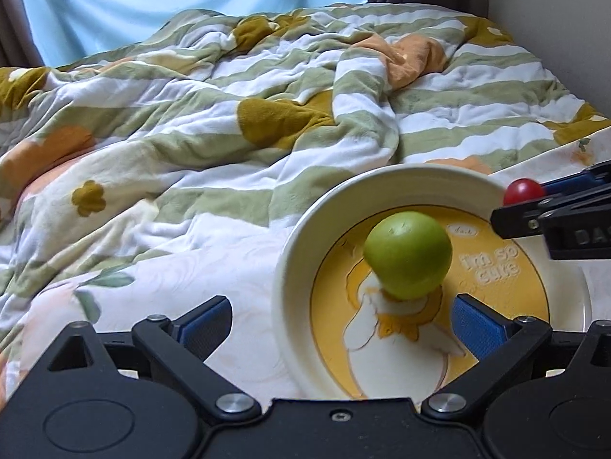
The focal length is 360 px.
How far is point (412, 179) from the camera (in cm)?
25.5
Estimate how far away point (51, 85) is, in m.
0.572
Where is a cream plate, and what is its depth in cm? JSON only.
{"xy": [293, 262], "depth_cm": 21.2}
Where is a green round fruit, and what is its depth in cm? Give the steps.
Position in the image: (407, 254)
Edges: (387, 216), (434, 290)
Span in pixels = √((434 − 387)² + (290 − 216)²) = 88 px
True span ≈ 5.2 cm
Distance = focal length × true span ÷ span in pixels = 360 × 5.2 ÷ 88 = 21.3 cm
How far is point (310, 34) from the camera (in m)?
0.835
